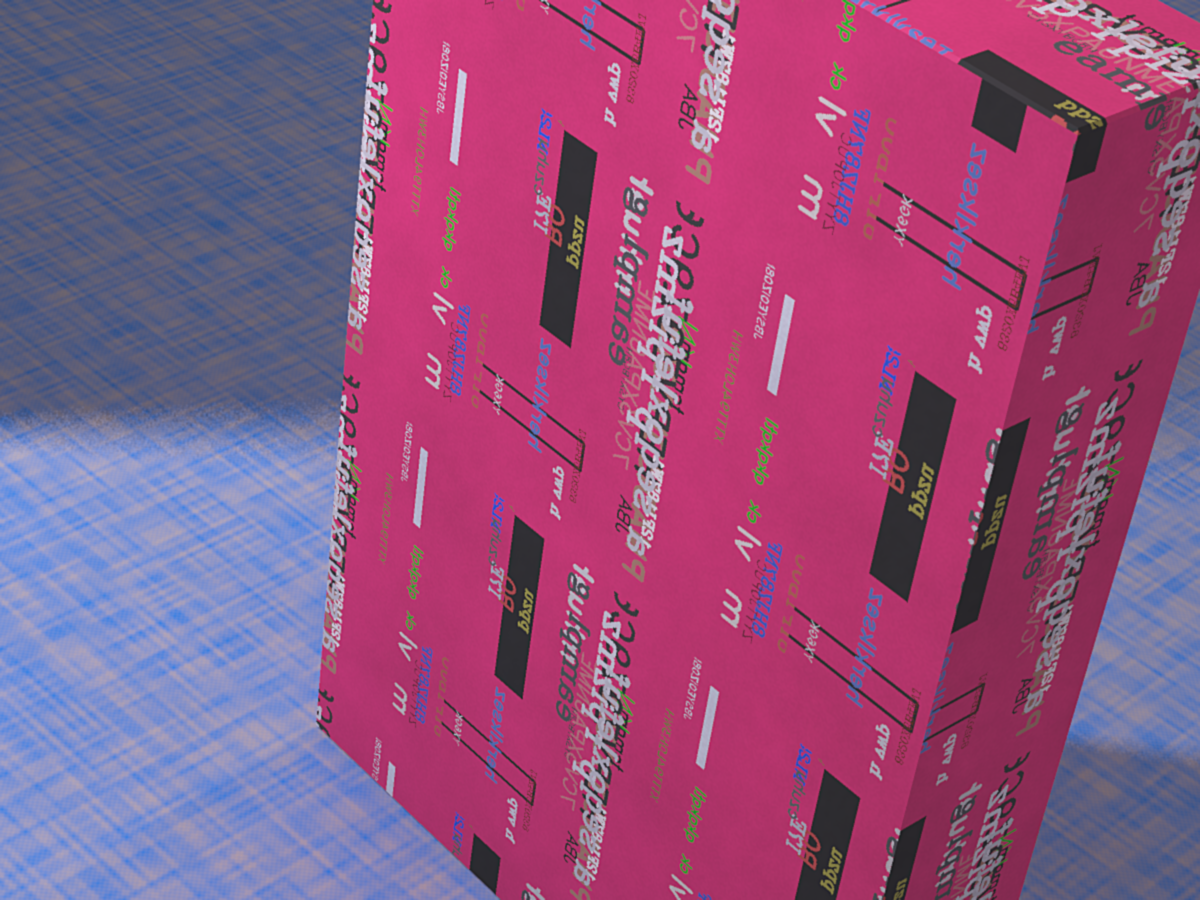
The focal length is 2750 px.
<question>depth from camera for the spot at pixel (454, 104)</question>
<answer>It's 60.7 cm away.</answer>
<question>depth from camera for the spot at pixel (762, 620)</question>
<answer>It's 58.3 cm away.</answer>
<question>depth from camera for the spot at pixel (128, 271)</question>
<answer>It's 91.4 cm away.</answer>
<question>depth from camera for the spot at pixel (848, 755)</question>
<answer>It's 57.6 cm away.</answer>
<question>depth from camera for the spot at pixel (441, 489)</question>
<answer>It's 66.1 cm away.</answer>
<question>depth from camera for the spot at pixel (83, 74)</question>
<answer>It's 101.5 cm away.</answer>
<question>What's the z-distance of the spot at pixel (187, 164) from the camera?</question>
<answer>About 97.3 cm from the camera.</answer>
